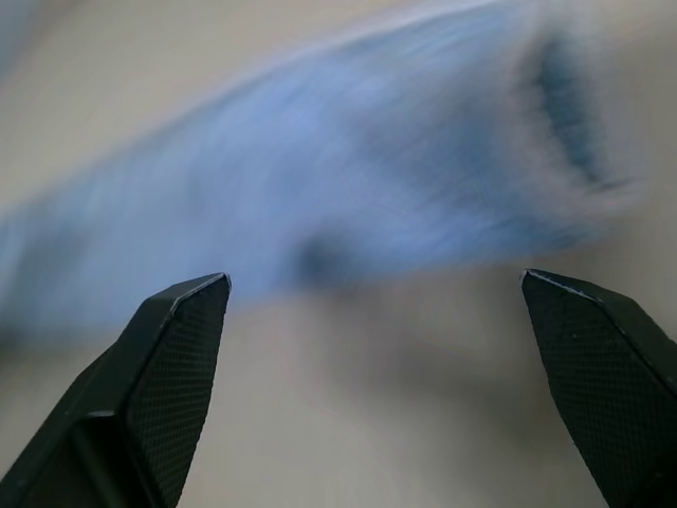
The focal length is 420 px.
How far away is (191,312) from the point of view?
78 millimetres

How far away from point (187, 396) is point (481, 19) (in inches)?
5.01

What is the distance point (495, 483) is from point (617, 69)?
0.10 metres

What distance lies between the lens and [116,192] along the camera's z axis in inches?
10.10

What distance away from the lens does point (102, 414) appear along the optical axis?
55 millimetres

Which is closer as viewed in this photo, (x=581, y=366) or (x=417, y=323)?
(x=581, y=366)

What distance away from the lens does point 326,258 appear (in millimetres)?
137

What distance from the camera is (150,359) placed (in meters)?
0.06

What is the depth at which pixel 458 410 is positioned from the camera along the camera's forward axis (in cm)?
10.0

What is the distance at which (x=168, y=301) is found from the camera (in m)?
0.07

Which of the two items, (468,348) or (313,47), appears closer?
(468,348)

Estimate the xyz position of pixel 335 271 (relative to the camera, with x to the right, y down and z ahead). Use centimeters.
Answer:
(0.0, 0.5, 13.4)

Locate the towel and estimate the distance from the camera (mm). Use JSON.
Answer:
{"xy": [349, 201], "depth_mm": 138}

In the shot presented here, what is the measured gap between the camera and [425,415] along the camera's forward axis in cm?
10.5

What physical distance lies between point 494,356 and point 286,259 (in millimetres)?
76

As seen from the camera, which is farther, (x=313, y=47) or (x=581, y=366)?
(x=313, y=47)

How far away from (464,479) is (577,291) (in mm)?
48

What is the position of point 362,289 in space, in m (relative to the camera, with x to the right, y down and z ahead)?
(0.008, 0.010, 0.127)
